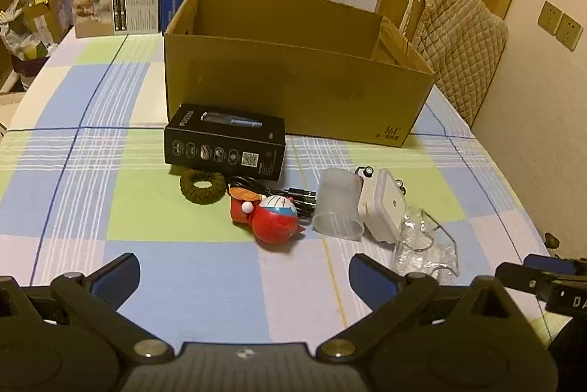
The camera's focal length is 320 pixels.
> Any idea how wide the red toy is in inches? Answer in a sentence.
The width of the red toy is 1.6 inches.
> Real size comparison: the red toy versus the black product box at column 226, row 141. Which is bigger? Answer in a sentence.
By real-world size, the winner out of the red toy and the black product box at column 226, row 141 is the black product box.
> In the actual world, the red toy at column 271, row 217 is how far from the cardboard box at column 334, row 69 in inches? Answer in a sentence.
A straight line from the red toy at column 271, row 217 to the cardboard box at column 334, row 69 would be 7.3 inches long.
> Is the cardboard box at column 334, row 69 or the red toy the nearer one? Answer in a sentence.
Comparing the cardboard box at column 334, row 69 with the red toy, the nearer to the camera is the red toy.
> How far back from the lens is the black product box at column 226, row 141 in inches? Answer in a sentence.
The range from the camera to the black product box at column 226, row 141 is 12.9 inches.
